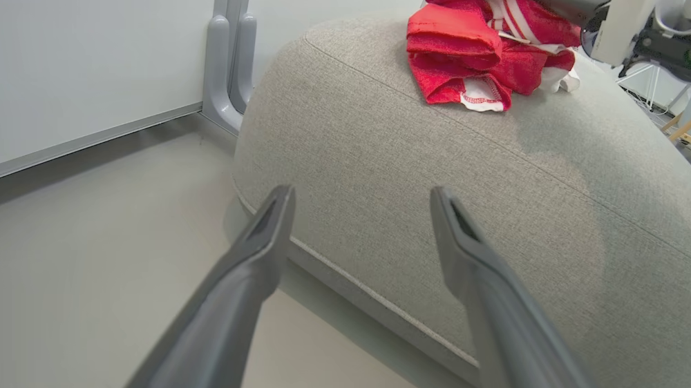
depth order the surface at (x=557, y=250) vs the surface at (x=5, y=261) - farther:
the surface at (x=5, y=261)
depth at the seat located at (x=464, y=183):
292 mm
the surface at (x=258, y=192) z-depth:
400 mm
